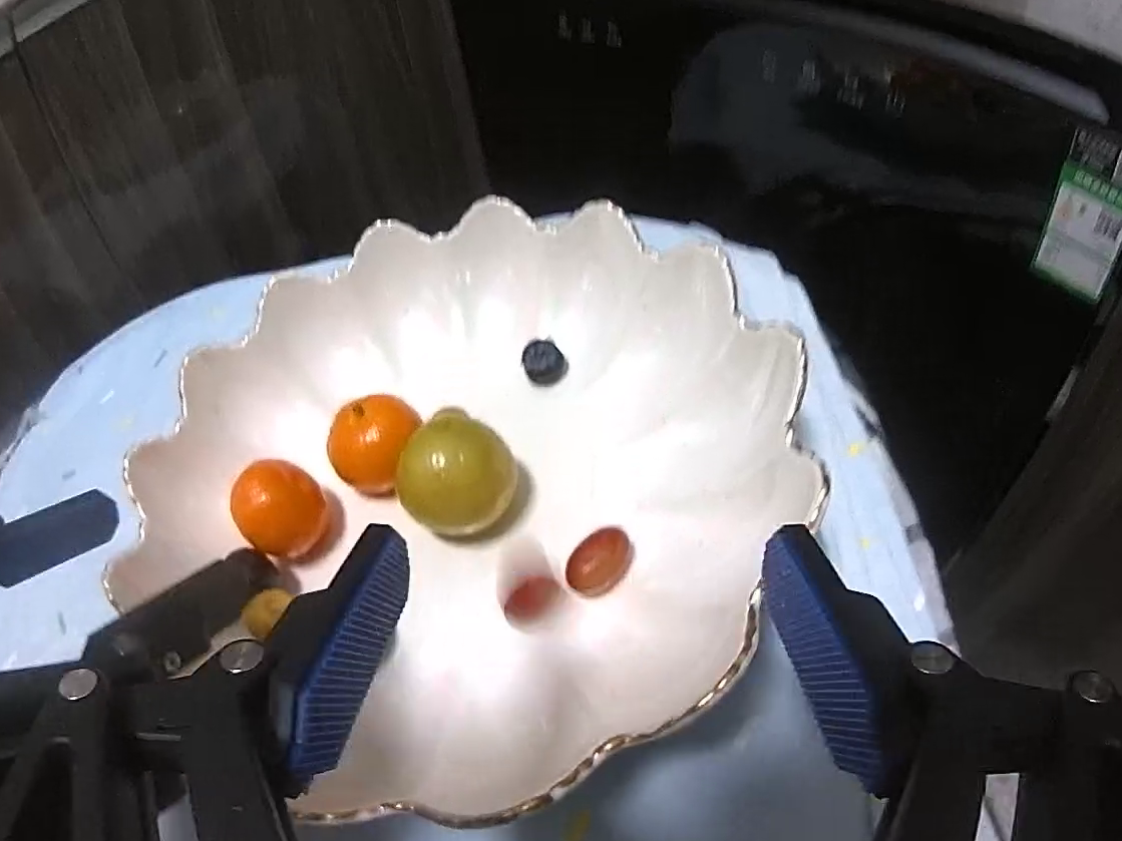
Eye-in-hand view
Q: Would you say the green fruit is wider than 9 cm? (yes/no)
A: No.
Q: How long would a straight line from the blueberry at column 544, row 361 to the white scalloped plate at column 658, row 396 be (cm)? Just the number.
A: 5.9
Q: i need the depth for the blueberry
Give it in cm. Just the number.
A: 29.3
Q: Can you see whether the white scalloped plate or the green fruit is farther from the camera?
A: white scalloped plate
